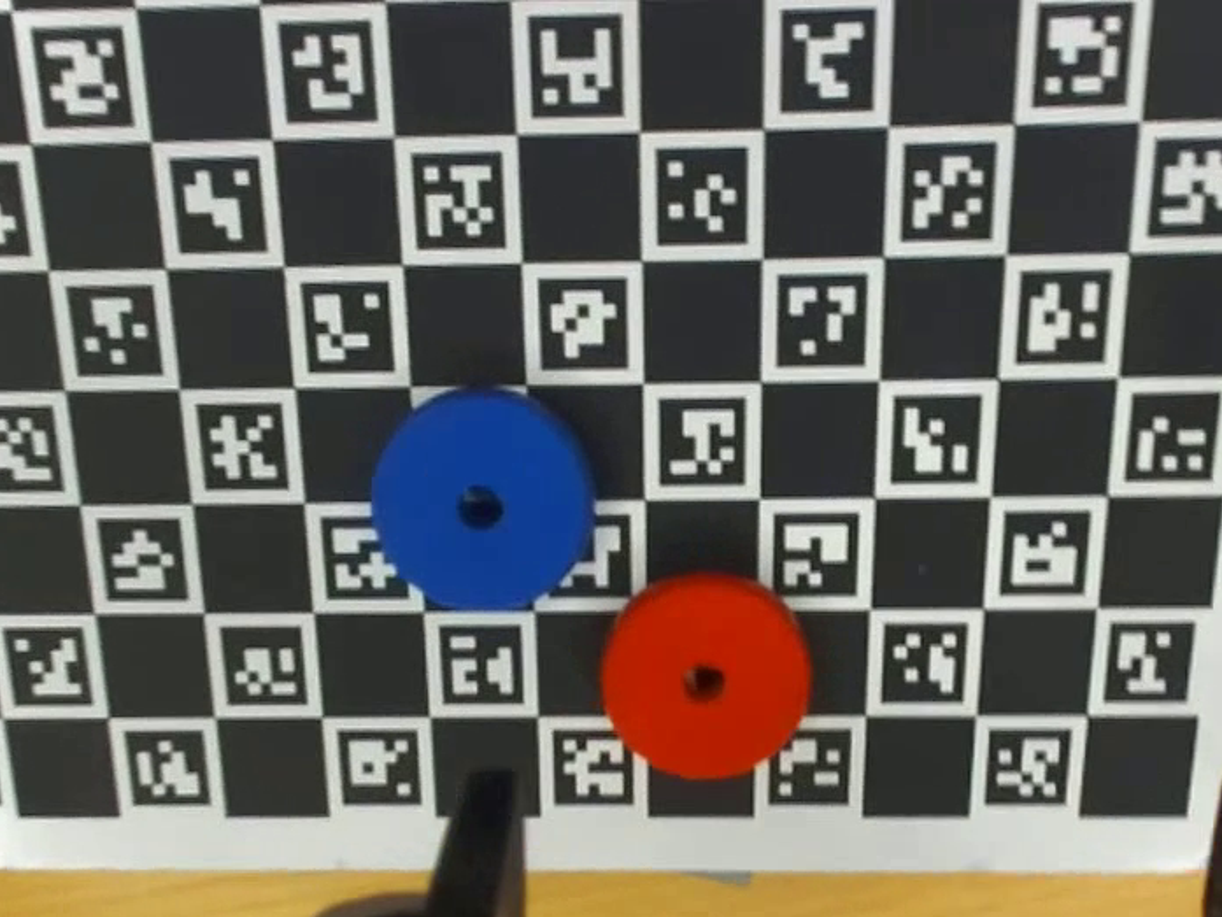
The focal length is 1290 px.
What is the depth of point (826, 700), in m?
0.235
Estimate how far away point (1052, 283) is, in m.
0.213
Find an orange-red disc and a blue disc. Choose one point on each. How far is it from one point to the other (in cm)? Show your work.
Orange-red disc: at (738, 625), depth ≈ 22.0 cm
Blue disc: at (439, 467), depth ≈ 21.5 cm
Difference across the image ≈ 5.7 cm
Depth difference = 22.0 − 21.5 = 0.5 cm
Distance = √(difference across the image² + depth difference²) = √(5.7² + 0.5²) = 5.7 cm
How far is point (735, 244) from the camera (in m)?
0.213
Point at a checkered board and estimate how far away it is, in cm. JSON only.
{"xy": [116, 840], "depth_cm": 24.7}
